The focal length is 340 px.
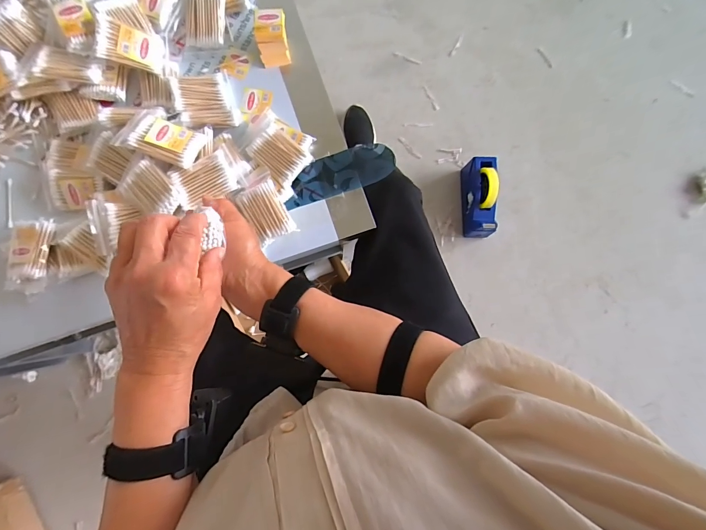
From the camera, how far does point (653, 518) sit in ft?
0.499

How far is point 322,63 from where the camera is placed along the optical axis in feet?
3.146

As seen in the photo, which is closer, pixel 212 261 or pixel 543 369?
pixel 543 369

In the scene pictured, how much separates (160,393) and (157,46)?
47.6 centimetres

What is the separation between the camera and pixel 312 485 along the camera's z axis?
195 mm

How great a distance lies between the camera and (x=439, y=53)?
3.383 ft

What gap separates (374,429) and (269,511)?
77mm

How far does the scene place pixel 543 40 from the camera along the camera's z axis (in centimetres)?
103.2

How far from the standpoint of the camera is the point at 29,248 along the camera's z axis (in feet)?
1.386

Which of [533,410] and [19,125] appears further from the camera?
[19,125]

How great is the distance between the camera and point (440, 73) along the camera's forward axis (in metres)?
1.018

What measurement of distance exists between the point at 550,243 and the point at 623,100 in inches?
23.41

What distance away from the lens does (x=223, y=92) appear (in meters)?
0.489

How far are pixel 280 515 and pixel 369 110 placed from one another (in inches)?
38.20

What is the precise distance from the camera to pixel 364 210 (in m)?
0.493

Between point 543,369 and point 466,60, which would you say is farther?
point 466,60

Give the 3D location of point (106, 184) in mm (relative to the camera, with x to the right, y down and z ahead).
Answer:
(-329, -107, 452)

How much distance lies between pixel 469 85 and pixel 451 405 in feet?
3.312

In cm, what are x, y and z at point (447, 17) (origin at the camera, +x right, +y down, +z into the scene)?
(30.2, -79.0, 108.0)

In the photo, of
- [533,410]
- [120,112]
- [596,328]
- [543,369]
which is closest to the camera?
[533,410]

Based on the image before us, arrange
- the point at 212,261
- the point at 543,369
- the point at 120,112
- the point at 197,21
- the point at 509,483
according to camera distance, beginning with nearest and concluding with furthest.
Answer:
the point at 509,483 → the point at 543,369 → the point at 212,261 → the point at 120,112 → the point at 197,21

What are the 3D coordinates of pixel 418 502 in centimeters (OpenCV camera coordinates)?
(3.3, 12.1, 17.2)

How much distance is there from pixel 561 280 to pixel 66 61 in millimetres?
1142
